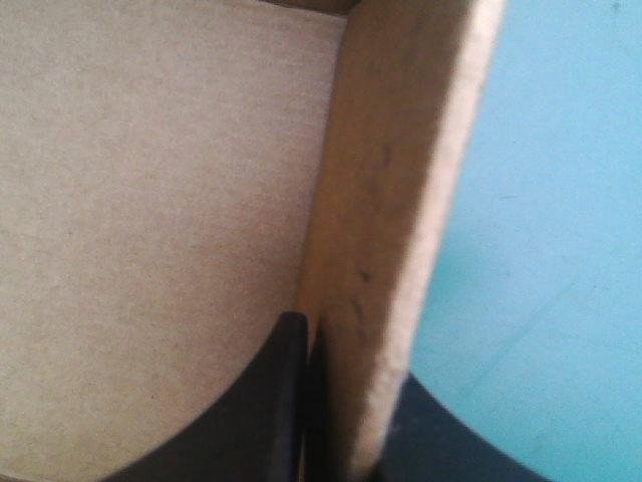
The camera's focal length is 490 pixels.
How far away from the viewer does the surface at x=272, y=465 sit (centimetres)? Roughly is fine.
About 6 cm.
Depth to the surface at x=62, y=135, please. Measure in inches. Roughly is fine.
6 in from the camera.
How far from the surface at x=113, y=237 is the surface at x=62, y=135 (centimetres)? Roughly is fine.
Roughly 4 cm in a straight line.
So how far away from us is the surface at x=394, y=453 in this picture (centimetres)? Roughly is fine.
Looks like 7 cm.
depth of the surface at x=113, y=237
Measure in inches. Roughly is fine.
It's 6 in away.
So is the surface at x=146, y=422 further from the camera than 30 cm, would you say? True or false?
False.
